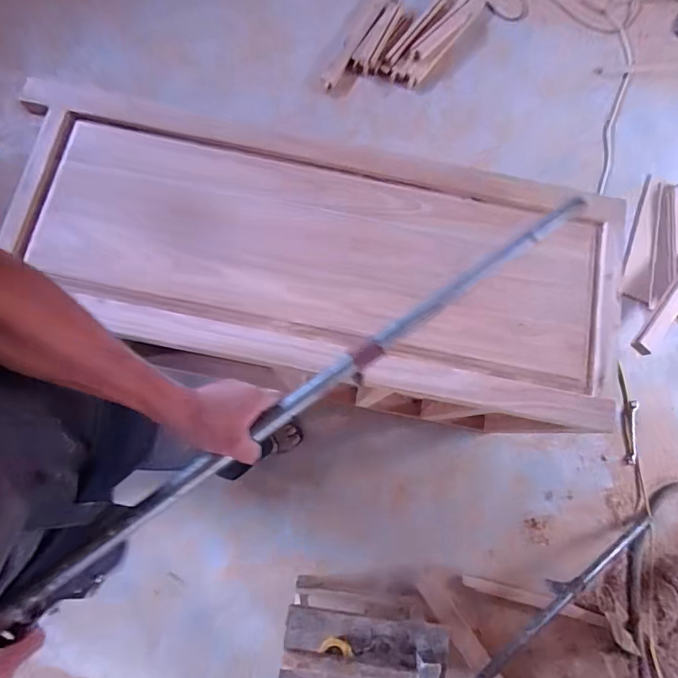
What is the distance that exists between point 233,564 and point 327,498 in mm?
328

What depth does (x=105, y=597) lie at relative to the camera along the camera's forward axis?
118.4cm

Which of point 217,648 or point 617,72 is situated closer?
point 217,648

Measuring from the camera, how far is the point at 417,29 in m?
1.657

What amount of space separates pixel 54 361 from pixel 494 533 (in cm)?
125.0

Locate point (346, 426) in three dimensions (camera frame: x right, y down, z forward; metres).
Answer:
(0.024, 0.269, 1.320)

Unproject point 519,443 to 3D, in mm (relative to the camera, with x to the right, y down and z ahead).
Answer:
(557, 322, 1307)

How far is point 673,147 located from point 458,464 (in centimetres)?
136.3

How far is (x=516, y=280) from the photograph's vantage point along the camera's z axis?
2.568 ft

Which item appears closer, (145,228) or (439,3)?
(145,228)

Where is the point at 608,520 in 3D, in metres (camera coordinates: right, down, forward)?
(0.807, 0.543, 1.263)

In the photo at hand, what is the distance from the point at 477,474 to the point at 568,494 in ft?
0.948

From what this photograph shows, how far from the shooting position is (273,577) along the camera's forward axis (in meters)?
1.248

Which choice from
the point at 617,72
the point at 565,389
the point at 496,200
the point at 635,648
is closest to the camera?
the point at 565,389

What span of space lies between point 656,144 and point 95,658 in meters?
2.396

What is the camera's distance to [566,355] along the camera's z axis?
77.8cm

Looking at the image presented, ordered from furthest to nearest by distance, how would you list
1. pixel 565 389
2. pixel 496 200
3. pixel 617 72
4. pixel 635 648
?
1. pixel 617 72
2. pixel 635 648
3. pixel 496 200
4. pixel 565 389

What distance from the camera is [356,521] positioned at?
1.280 meters

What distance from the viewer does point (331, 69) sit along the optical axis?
187.5cm

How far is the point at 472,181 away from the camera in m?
0.853

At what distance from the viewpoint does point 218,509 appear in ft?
4.175

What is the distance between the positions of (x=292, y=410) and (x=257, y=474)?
0.846 m

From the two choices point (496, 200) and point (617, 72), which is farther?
point (617, 72)
